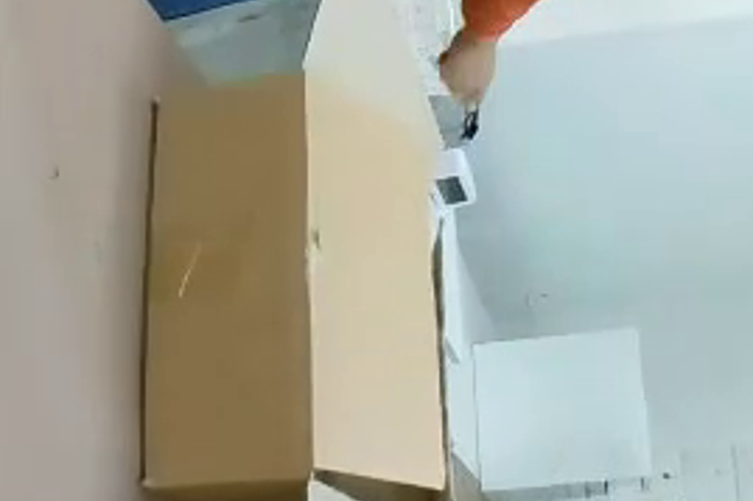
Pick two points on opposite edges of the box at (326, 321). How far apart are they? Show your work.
True size: about 18.5 cm
Edges: (146, 326), (437, 319)
Apparent size = sqrt((437 - 146)^2 + (326 - 319)^2) = 291 px
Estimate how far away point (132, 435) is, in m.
0.551
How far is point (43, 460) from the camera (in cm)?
46.1
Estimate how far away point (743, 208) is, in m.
2.883
